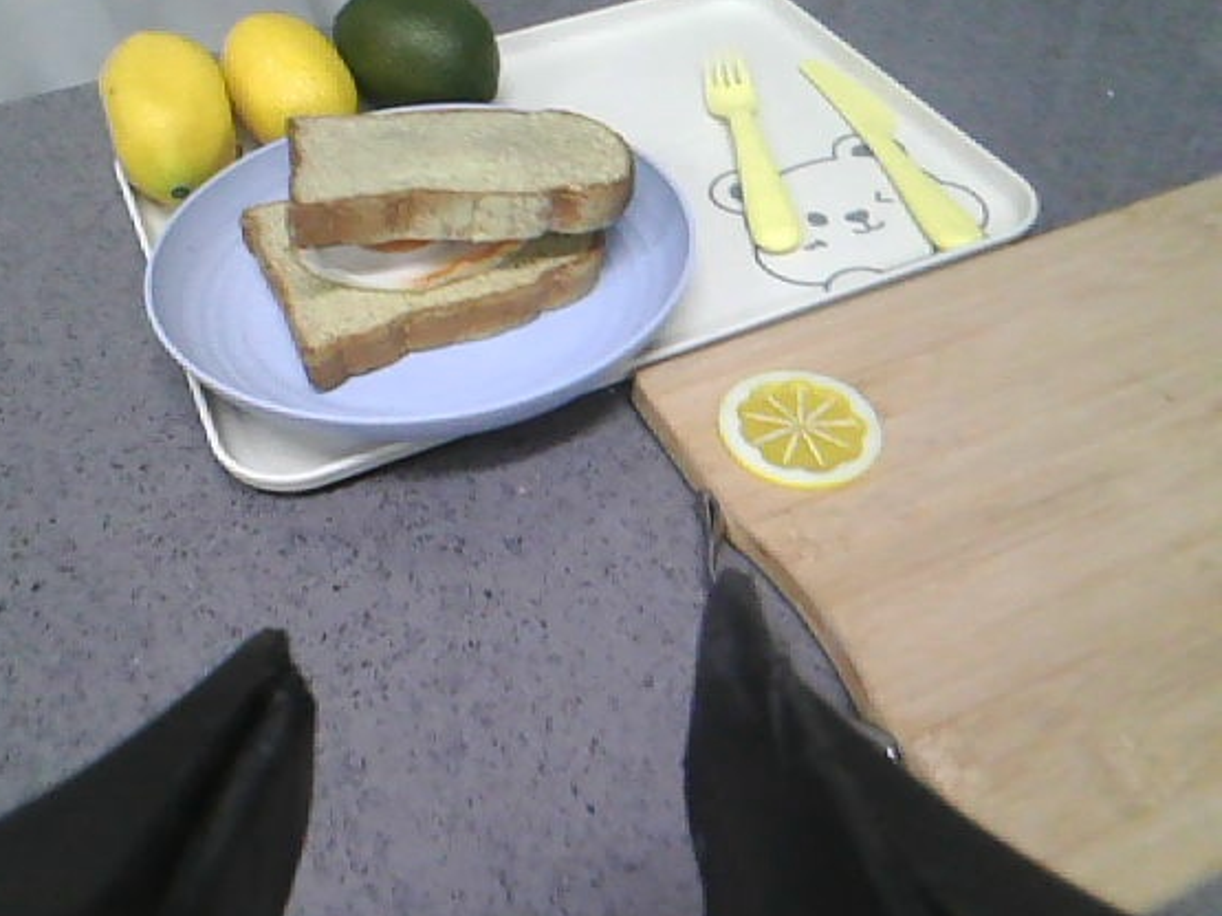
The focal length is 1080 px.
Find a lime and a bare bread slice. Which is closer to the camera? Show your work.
Lime: at (415, 36), depth ≈ 52.3 cm
Bare bread slice: at (461, 175), depth ≈ 42.1 cm
Compare the depths: 42.1 < 52.3
Answer: bare bread slice
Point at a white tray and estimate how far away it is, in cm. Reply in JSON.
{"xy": [652, 78], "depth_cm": 58.9}
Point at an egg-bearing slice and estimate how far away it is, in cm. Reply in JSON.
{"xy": [410, 320], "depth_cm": 42.5}
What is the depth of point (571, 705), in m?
0.348
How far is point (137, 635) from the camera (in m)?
0.373
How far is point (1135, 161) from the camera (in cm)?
52.5
